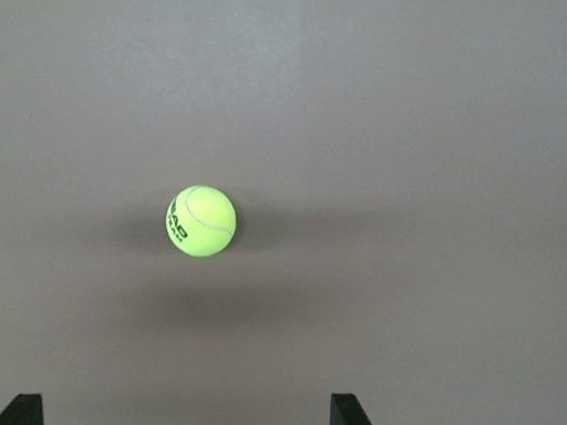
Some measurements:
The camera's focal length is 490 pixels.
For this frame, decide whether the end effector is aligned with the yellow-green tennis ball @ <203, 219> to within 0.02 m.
No
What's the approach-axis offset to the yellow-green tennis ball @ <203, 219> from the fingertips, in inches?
~10.8 in
